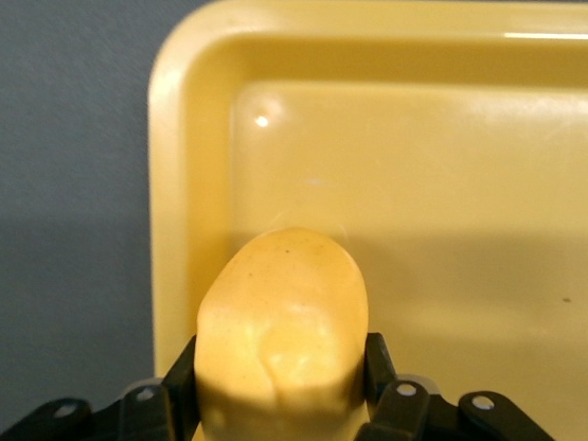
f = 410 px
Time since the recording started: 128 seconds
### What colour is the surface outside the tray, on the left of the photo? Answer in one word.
Grey

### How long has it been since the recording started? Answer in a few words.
128 seconds

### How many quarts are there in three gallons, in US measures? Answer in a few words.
12 quarts

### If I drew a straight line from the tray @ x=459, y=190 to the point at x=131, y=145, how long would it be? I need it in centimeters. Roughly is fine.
15 centimetres

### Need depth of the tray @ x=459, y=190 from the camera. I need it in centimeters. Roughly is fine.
18 centimetres

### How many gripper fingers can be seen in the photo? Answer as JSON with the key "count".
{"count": 2}

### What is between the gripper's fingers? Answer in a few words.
A smooth, potato-like lump

